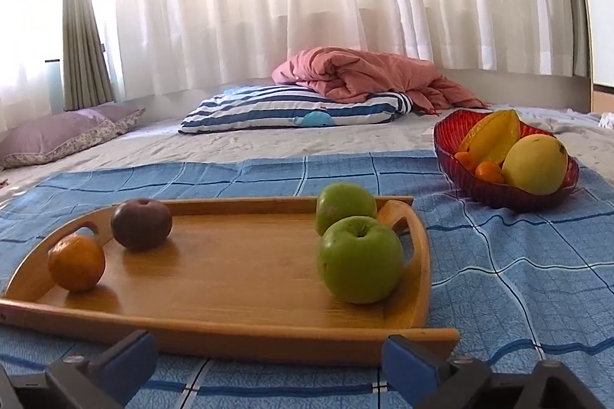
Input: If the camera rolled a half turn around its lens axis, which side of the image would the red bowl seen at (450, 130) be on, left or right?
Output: left
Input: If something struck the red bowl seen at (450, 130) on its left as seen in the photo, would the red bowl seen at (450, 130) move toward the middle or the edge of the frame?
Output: the edge
